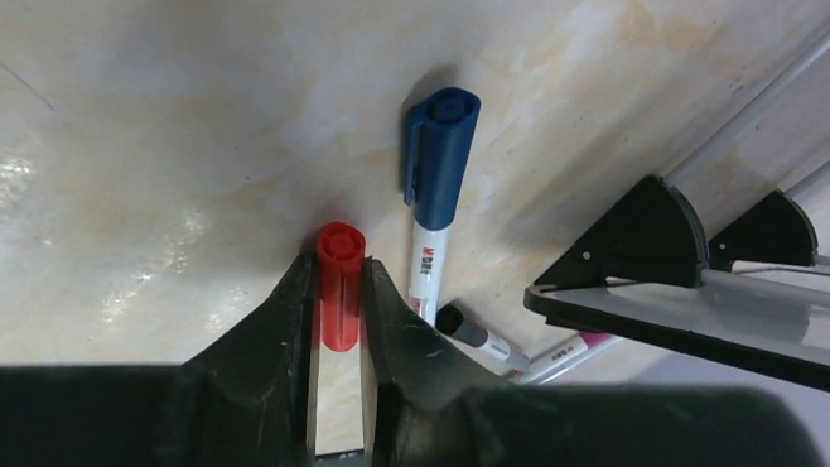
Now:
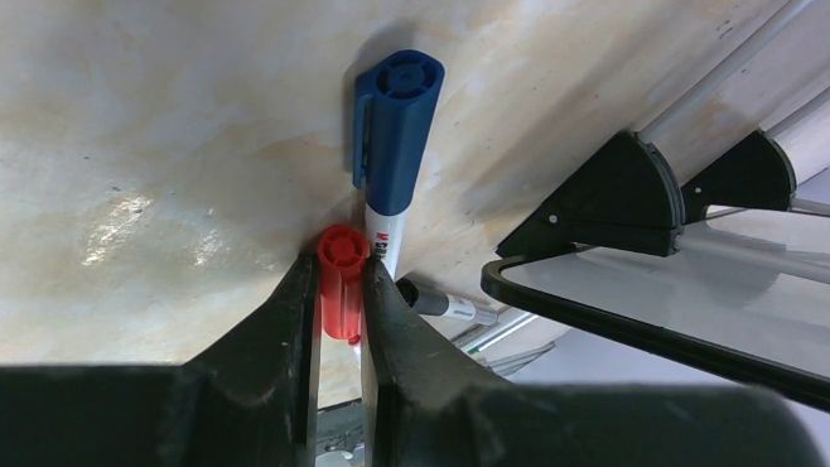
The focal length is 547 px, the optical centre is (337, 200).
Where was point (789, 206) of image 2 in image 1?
[812, 262]
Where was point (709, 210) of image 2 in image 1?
[735, 265]
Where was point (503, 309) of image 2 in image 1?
[536, 358]
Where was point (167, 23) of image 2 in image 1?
[317, 46]
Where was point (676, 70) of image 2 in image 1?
[695, 120]
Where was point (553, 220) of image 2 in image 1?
[586, 256]
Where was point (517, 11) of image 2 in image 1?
[564, 57]
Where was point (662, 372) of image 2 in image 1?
hidden
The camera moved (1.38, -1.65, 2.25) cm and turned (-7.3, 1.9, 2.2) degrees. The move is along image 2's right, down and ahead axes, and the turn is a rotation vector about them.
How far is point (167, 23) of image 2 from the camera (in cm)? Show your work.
Match in image 1: (317, 46)
Lens distortion: small
Corrected for the turn = (317, 46) rotated by (7.3, -1.9, -2.2) degrees = (290, -32)
Shift in x = 290 − 167 = 123 px
Pixels from centre = 290 − 337 = -47 px
Depth = (focal length × move right − pixels from centre × move ahead) / shift = (547 × 1.38 − (-47) × 2.25) / 123 = (754.86 − (-105.75)) / 123 = 860.61 / 123 = 7.0 cm
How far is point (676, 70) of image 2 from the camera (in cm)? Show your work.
Match in image 1: (695, 120)
Lens distortion: small
Corrected for the turn = (695, 120) rotated by (7.3, -1.9, -2.2) degrees = (675, 36)
Shift in y = 36 − 70 = -34 px
Pixels from centre = 36 − 200 = -164 px
Depth = (focal length × move down − pixels from centre × move ahead) / shift = (547 × (-1.65) − (-164) × 2.25) / (-34) = (-902.55 − (-369)) / (-34) = -533.55 / (-34) = 15.7 cm
